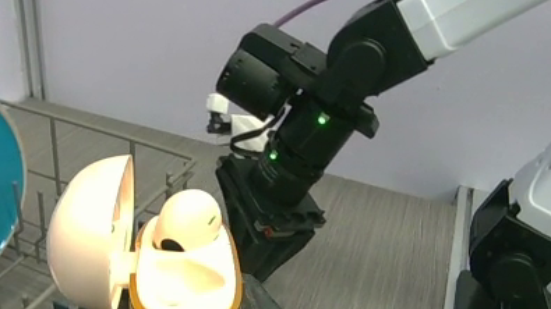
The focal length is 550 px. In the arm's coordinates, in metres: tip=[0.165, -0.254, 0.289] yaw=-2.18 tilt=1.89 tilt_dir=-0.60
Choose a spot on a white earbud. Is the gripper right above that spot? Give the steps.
White earbud: at (190, 220)
Spot straight below the gripper: (184, 284)
Error right in the image ≈ 0.001 m
Error up in the image ≈ -0.012 m, ignoring height (the point only appears above the landing spot because of the viewpoint)
Image right, in the arm's axes = (cos(yaw), sin(yaw)) = (cos(-2.18), sin(-2.18)) = (-0.572, -0.820)
Image up, in the arm's axes = (-sin(yaw), cos(yaw)) = (0.820, -0.572)
Move = error right × image right + error up × image up = 0.001 × (-0.572, -0.820) + (-0.012) × (0.820, -0.572) = (-0.010, 0.006) m
Target = tip + move = (0.165, -0.254) + (-0.010, 0.006) = (0.155, -0.248) m
Distance to move = √((-0.010)² + 0.006²) = 0.012 m
Lined up (within 0.02 m)? 0.012 < 0.02, so yes
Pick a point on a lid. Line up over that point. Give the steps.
Lid: at (91, 224)
Spot straight below the gripper: (184, 284)
Error right in the image ≈ -0.017 m
Error up in the image ≈ -0.035 m, ignoring height (the point only appears above the landing spot because of the viewpoint)
Image right, in the arm's axes = (cos(yaw), sin(yaw)) = (cos(-2.18), sin(-2.18)) = (-0.572, -0.820)
Image up, in the arm's axes = (-sin(yaw), cos(yaw)) = (0.820, -0.572)
Move = error right × image right + error up × image up = -0.017 × (-0.572, -0.820) + (-0.035) × (0.820, -0.572) = (-0.019, 0.034) m
Target = tip + move = (0.165, -0.254) + (-0.019, 0.034) = (0.146, -0.220) m
Distance to move = √((-0.019)² + 0.034²) = 0.039 m
Lined up before moving (within 0.02 m)? 0.039 ≥ 0.02, so no
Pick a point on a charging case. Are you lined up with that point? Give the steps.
Charging case: at (184, 301)
Spot straight below the gripper: (184, 284)
Error right in the image ≈ -0.001 m
Error up in the image ≈ -0.037 m
Image right, in the arm's axes = (cos(yaw), sin(yaw)) = (cos(-2.18), sin(-2.18)) = (-0.572, -0.820)
Image up, in the arm's axes = (-sin(yaw), cos(yaw)) = (0.820, -0.572)
Move = error right × image right + error up × image up = -0.001 × (-0.572, -0.820) + (-0.037) × (0.820, -0.572) = (-0.030, 0.022) m
Target = tip + move = (0.165, -0.254) + (-0.030, 0.022) = (0.135, -0.232) m
Distance to move = √((-0.030)² + 0.022²) = 0.037 m
Lined up (within 0.02 m)? 0.037 ≥ 0.02, so no
